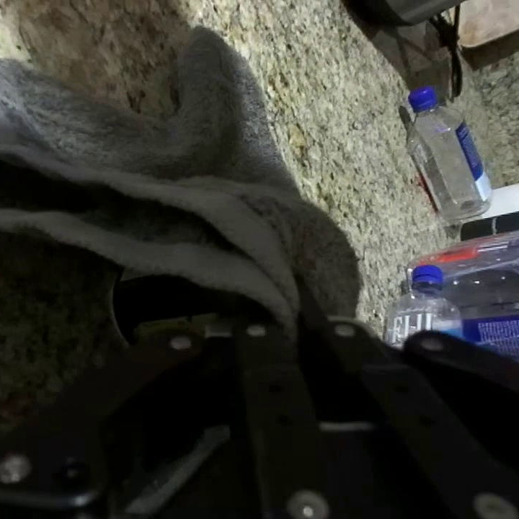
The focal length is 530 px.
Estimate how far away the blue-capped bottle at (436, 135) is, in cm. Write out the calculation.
Real span ≈ 18.1 cm
Edges: (414, 90), (475, 215)
Span in pixels = sqrt((475 - 414)^2 + (215 - 90)^2) = 139 px
Distance from the camera = focal length * real span / span in pixels = 530 * 18.1 / 139 = 69.0 cm
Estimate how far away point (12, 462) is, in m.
0.09
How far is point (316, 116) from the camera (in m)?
0.53
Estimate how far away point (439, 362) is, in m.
0.12
